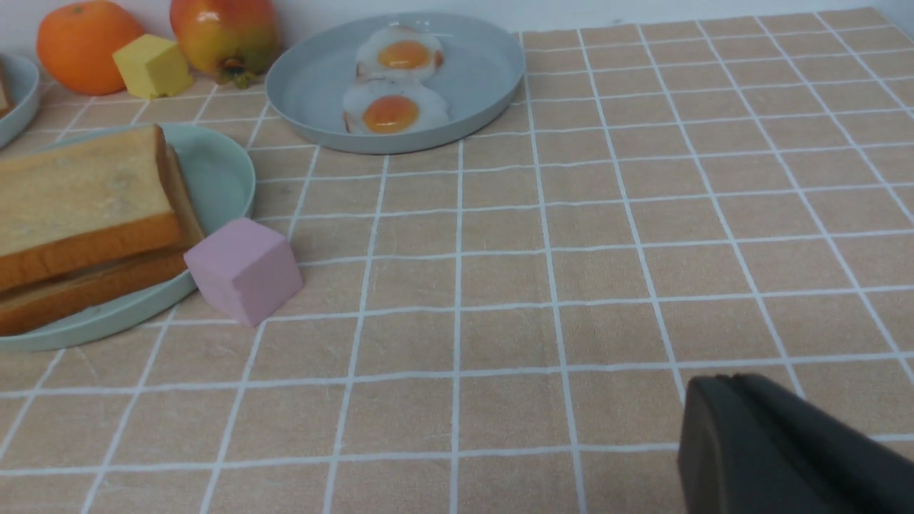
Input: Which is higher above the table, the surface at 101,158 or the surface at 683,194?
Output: surface at 101,158
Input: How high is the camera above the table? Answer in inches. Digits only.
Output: 9.2
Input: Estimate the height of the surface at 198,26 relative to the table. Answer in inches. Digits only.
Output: 2.0
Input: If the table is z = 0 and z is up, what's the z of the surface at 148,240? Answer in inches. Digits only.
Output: 1.5
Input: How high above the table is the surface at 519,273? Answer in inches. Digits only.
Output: 0.0
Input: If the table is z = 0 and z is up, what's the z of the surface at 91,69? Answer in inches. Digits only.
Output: 0.9
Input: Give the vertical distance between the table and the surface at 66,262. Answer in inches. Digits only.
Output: 1.5
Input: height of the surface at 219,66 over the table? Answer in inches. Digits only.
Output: 0.8
